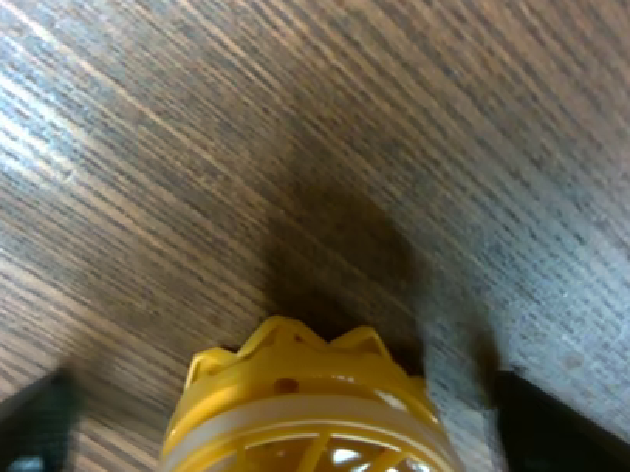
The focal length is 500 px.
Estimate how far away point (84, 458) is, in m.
0.105
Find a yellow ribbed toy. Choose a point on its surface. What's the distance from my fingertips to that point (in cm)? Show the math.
Where the fingertips would meet: pixel (282, 396), depth ≈ 9.5 cm
Yellow ribbed toy: pixel (305, 418), depth ≈ 6.9 cm
Ahead = object depth - fingertip depth = 6.9 - 9.5 = -2.6 cm
Right of the fingertips ≈ 0.3 cm
Down from the fingertips ≈ -0.6 cm
Total distance = √(ahead² + right² + down²) = √((-2.6)² + 0.3² + (-0.6)²) = 2.7 cm
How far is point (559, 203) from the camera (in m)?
0.081
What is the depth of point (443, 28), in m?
0.069
